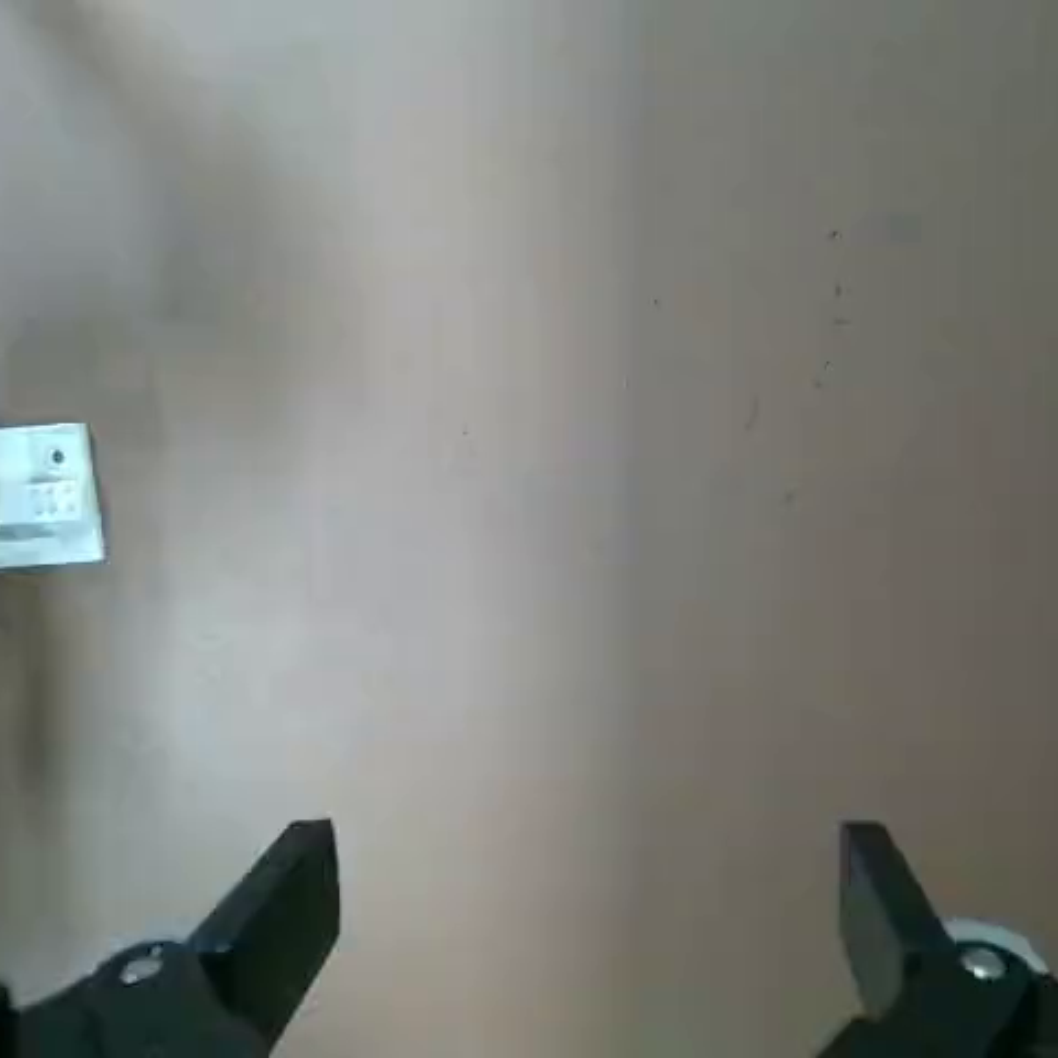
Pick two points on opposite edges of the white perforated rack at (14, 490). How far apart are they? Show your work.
Real size ≈ 9.9 cm
Edges: (19, 428), (19, 565)
Size in pixels = 565 - 428 = 137 px
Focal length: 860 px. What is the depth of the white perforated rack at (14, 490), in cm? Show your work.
Depth = focal length * real size / size in pixels = 860 * 9.9 / 137 = 62.1 cm
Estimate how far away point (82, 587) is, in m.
0.628
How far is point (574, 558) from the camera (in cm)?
59.9
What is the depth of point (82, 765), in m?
0.645
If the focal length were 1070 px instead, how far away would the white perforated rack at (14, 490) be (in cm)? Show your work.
Depth = focal length * real size / size in pixels = 1070 * 9.9 / 137 = 77.3 cm
